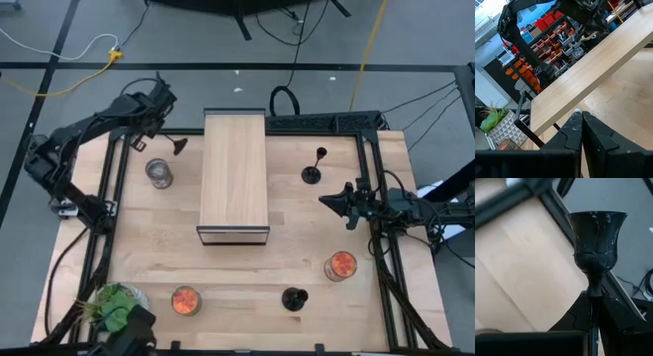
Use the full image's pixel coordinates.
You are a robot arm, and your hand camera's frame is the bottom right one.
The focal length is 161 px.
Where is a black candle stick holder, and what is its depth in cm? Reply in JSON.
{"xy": [595, 233], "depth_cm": 8.2}
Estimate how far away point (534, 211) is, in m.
0.23
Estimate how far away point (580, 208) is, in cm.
111.4
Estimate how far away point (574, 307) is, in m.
0.08
